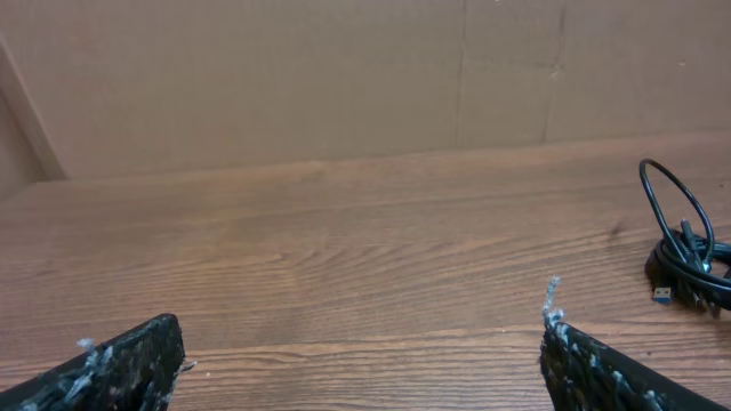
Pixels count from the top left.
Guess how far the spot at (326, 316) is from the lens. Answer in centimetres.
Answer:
Approximately 32.1 centimetres
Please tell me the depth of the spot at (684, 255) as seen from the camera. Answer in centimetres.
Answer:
Approximately 31.4 centimetres
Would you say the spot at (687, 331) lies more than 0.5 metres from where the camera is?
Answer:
No
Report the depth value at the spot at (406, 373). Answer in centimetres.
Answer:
Approximately 26.9 centimetres
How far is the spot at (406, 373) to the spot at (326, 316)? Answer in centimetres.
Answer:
Approximately 8.7 centimetres
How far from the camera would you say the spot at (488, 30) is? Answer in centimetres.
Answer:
Approximately 53.1 centimetres
